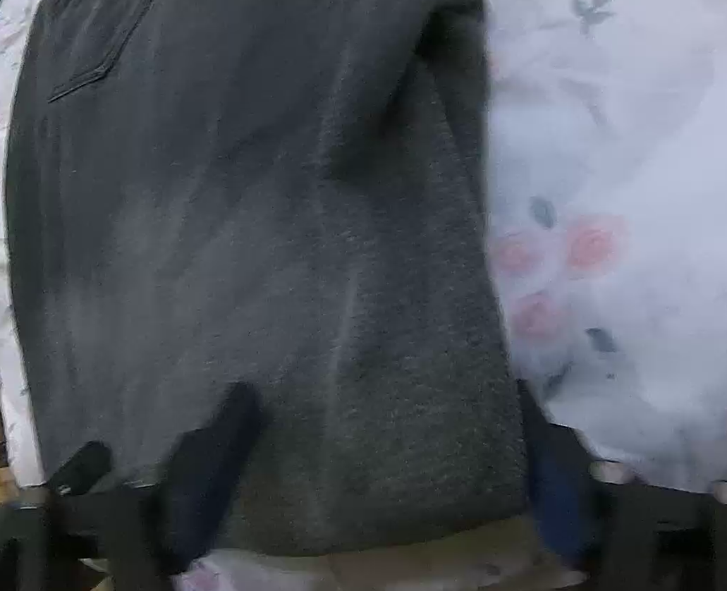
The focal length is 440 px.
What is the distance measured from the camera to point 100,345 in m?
0.191

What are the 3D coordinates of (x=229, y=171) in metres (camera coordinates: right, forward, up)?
(-0.050, 0.151, 0.045)

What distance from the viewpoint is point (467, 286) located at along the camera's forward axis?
107 mm

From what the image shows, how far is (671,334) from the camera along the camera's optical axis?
0.328 feet

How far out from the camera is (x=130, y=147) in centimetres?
18.3

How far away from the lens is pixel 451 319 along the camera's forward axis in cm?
10.6

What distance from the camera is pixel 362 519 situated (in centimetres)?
10.6

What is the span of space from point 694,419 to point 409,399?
87 millimetres

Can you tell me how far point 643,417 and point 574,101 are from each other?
0.099 meters

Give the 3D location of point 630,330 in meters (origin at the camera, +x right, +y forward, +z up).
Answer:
(0.076, 0.106, -0.011)

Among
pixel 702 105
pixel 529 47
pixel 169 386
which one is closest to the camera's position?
pixel 702 105

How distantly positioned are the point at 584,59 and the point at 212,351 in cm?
16.2

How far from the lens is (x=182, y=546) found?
66 mm

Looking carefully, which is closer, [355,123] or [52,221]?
[355,123]

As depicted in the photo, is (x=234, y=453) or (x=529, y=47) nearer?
(x=234, y=453)

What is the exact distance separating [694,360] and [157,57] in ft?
0.832

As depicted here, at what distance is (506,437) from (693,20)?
0.468ft

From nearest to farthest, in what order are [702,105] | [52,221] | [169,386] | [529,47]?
1. [702,105]
2. [529,47]
3. [169,386]
4. [52,221]

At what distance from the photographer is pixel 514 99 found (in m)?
0.125

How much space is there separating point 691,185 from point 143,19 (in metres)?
0.268

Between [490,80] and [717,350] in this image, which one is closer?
[717,350]

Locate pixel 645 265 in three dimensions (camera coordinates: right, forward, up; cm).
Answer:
(8.0, 10.4, 0.8)

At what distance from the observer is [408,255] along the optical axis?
0.367 feet
